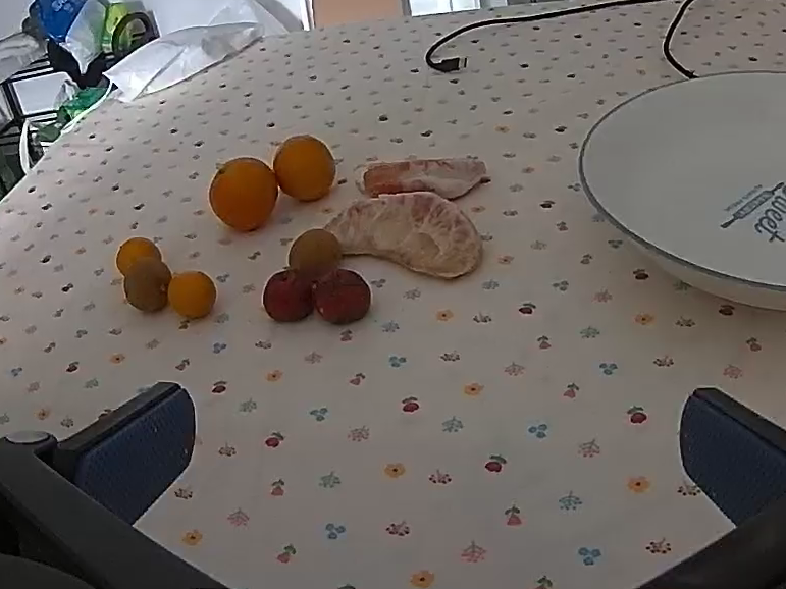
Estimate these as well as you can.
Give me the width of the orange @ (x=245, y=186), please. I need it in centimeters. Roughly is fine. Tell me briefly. About 4 cm.
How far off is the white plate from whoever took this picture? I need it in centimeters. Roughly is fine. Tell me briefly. That's 37 cm.
